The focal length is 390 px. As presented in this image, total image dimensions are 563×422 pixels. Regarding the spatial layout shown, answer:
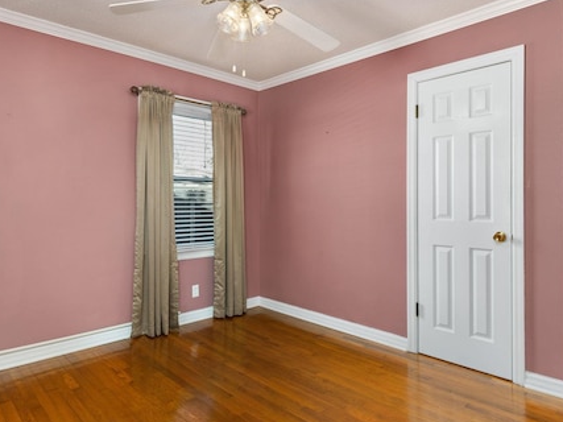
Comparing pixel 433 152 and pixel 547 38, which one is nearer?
pixel 547 38

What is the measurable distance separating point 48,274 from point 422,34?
11.5 feet

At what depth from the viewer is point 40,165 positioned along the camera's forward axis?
2887mm

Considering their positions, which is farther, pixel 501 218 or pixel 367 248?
pixel 367 248

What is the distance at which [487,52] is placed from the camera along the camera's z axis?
2.81m

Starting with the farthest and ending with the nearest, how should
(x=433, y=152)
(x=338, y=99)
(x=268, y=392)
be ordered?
1. (x=338, y=99)
2. (x=433, y=152)
3. (x=268, y=392)

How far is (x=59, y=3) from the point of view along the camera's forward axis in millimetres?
2600

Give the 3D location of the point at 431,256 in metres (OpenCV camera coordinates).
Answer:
(1.17, 0.36, 3.09)

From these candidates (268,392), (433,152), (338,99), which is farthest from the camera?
(338,99)

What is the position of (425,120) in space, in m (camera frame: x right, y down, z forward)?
(1.12, -0.71, 3.12)

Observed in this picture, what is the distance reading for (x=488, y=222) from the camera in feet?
9.17

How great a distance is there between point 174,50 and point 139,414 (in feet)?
9.61

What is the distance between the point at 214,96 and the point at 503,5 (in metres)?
2.60

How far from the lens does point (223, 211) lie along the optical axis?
399 centimetres

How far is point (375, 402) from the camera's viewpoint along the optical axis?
2390 millimetres

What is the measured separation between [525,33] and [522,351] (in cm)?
209

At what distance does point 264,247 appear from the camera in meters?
4.49

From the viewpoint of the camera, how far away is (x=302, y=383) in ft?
8.66

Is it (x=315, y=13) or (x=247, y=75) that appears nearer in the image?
(x=315, y=13)

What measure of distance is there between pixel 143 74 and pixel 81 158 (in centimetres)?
99

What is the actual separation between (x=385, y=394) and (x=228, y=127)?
113 inches

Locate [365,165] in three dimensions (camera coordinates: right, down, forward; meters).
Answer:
(0.75, -0.41, 3.54)

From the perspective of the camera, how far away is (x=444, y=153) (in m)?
3.01
